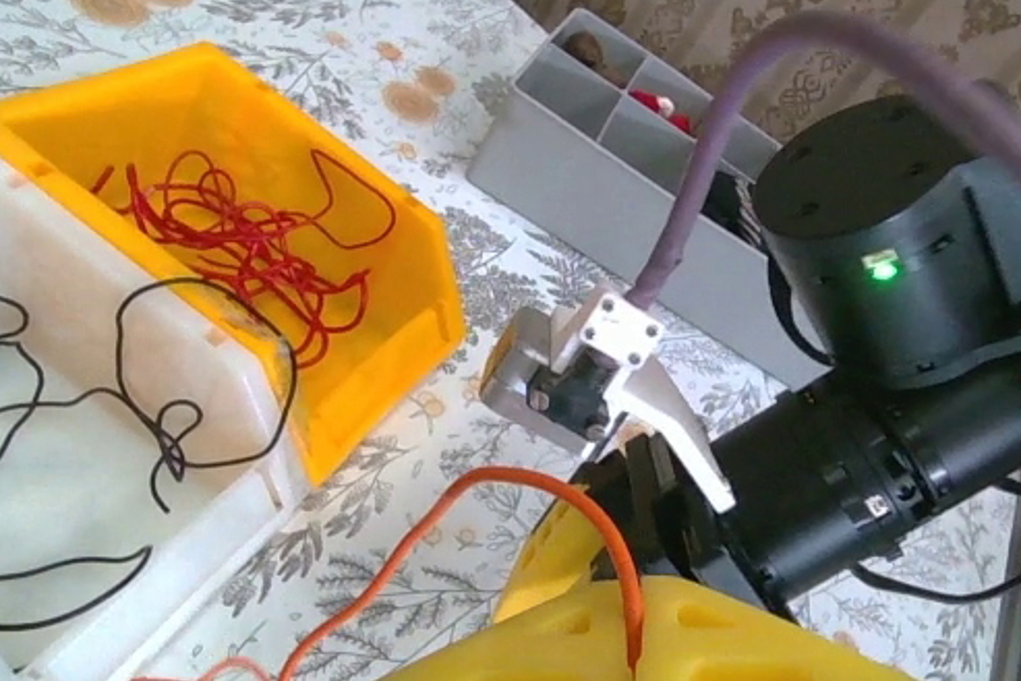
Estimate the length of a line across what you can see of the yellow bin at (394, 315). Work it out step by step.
Real size ≈ 18.1 cm
Edges: (106, 74), (412, 386)
Size in pixels = √((412 - 106)² + (386 - 74)²) = 437 px
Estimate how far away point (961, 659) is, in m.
0.492
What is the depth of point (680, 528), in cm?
24.3
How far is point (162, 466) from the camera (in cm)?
31.4
